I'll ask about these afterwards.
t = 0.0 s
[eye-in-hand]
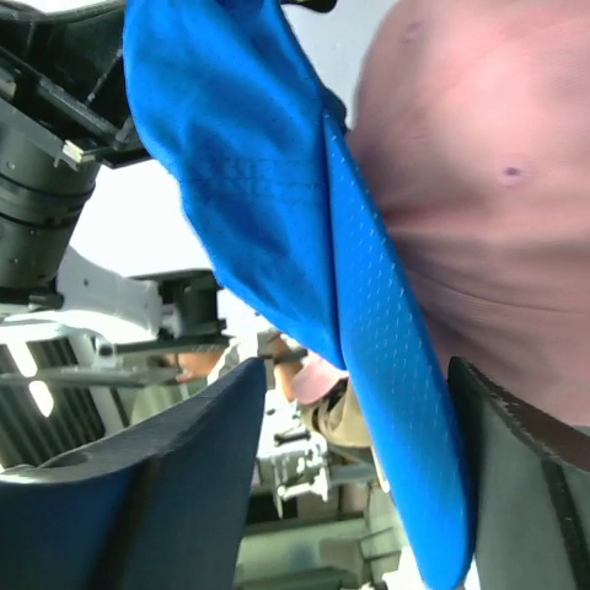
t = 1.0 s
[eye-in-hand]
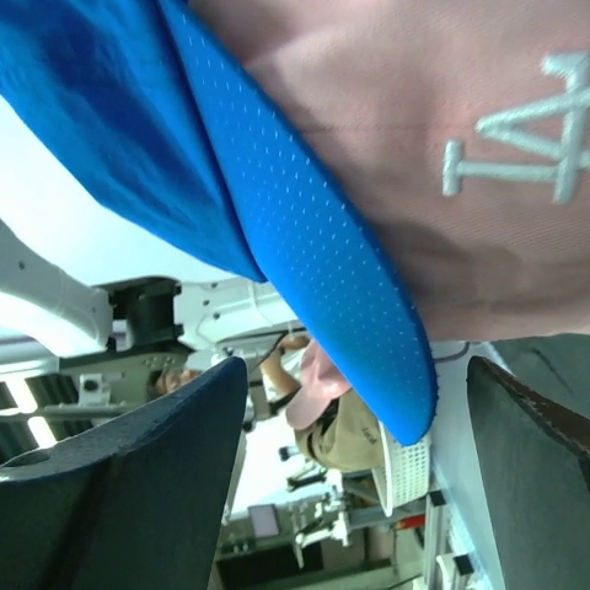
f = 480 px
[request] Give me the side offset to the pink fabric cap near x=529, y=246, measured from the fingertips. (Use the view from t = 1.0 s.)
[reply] Right 4.3 cm.
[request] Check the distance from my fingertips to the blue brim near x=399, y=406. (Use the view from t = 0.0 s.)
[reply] 2.8 cm.
